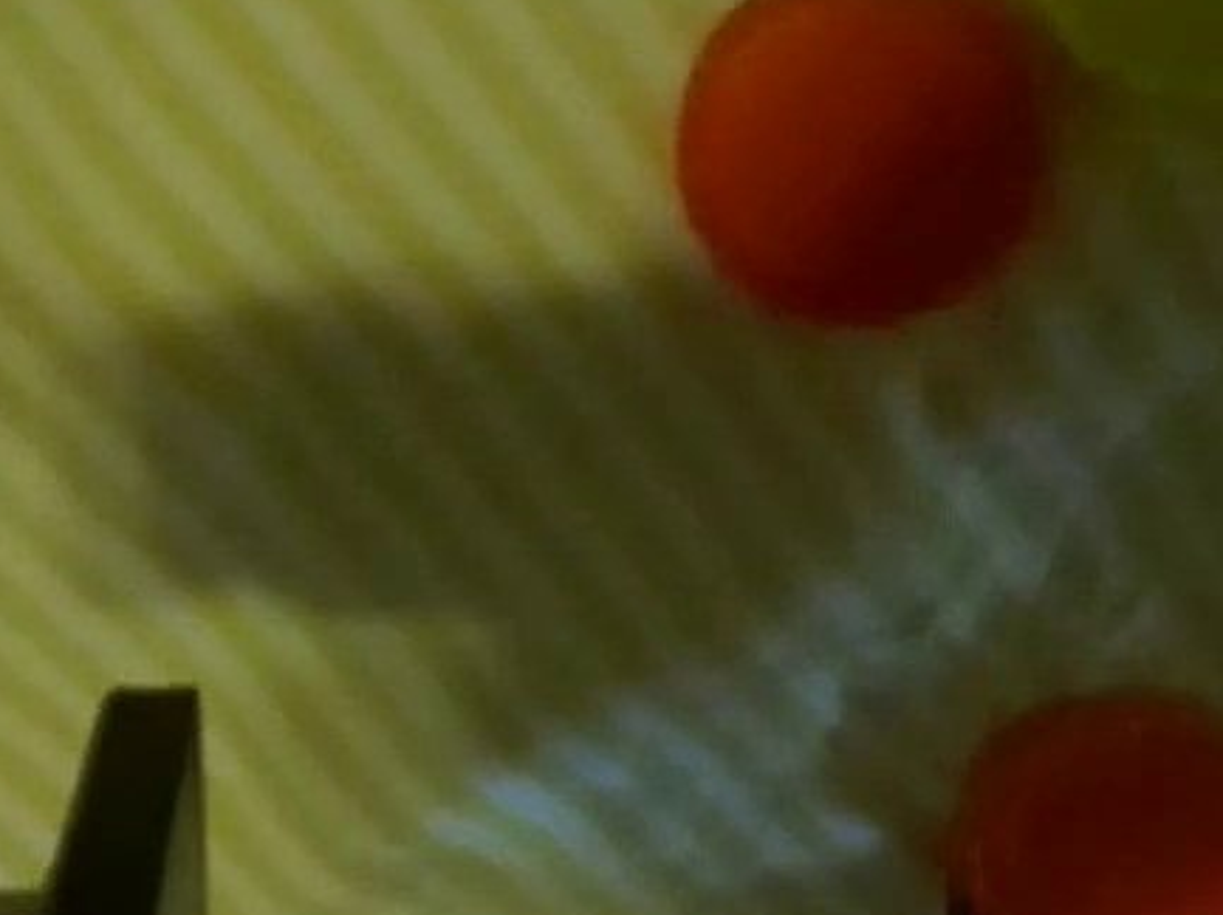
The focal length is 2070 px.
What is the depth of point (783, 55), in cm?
17.6
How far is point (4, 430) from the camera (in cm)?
20.9
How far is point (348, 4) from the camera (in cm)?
18.3
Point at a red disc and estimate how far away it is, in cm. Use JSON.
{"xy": [857, 134], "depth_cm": 17.7}
